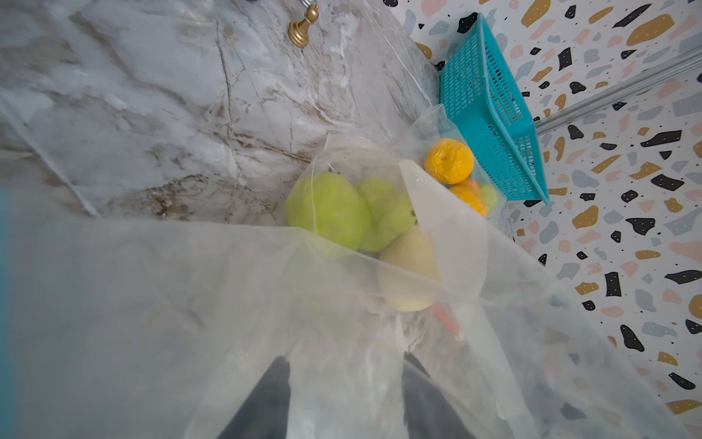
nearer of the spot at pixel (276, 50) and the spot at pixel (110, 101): the spot at pixel (110, 101)
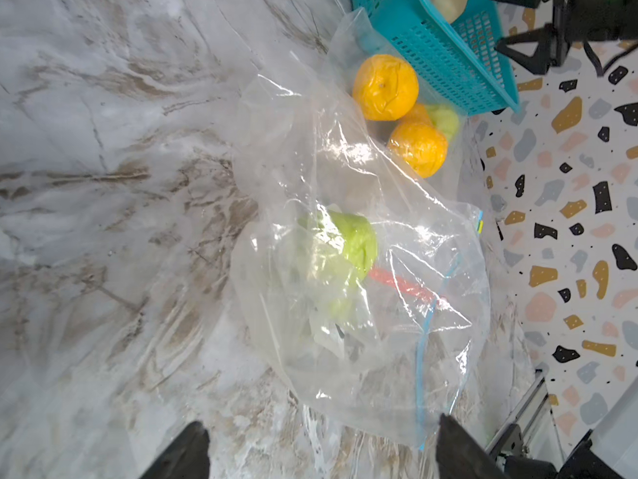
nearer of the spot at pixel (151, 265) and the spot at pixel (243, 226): the spot at pixel (151, 265)
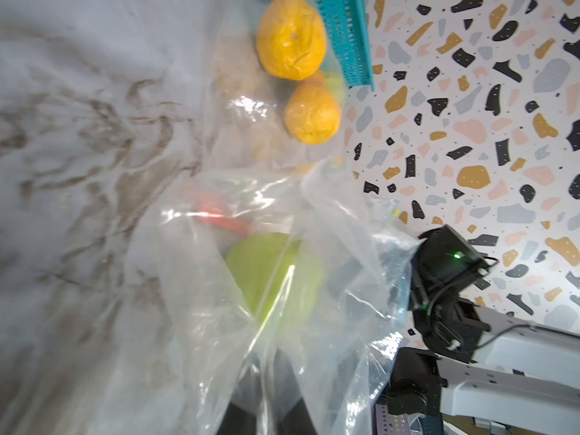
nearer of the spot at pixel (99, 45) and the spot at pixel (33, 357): the spot at pixel (33, 357)
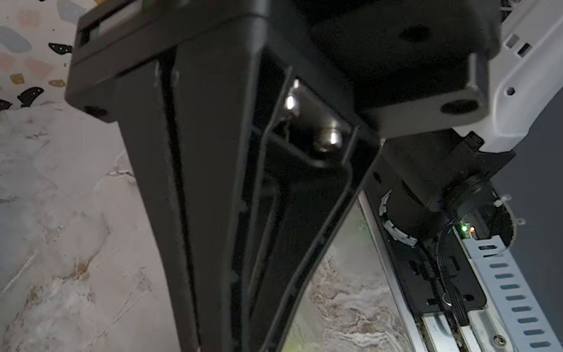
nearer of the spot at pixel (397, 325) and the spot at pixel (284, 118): the spot at pixel (284, 118)
